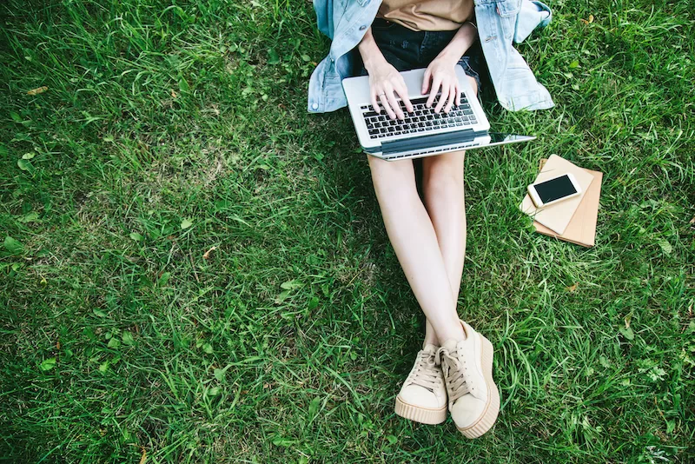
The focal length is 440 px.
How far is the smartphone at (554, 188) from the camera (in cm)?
250.2
